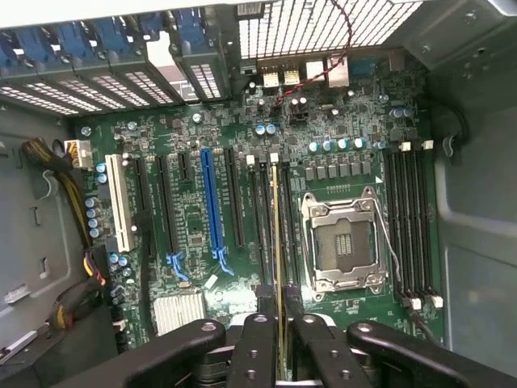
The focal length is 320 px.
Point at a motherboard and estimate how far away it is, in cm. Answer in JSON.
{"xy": [186, 196], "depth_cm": 29.1}
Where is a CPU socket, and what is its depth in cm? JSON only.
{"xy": [343, 238], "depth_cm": 29.5}
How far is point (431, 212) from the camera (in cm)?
29.7
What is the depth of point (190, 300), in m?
0.293
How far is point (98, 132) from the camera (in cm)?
28.6
